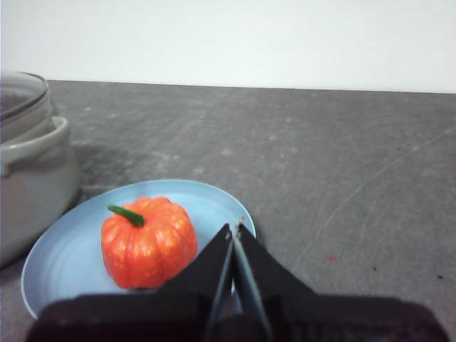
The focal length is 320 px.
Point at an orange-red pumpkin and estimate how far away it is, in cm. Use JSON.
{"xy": [148, 241], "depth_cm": 24.8}
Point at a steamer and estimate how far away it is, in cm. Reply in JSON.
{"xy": [28, 179], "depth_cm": 28.1}
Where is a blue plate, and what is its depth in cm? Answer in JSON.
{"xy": [65, 249], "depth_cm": 31.1}
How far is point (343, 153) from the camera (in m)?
0.47
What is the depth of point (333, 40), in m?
0.68
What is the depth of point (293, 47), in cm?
70.8
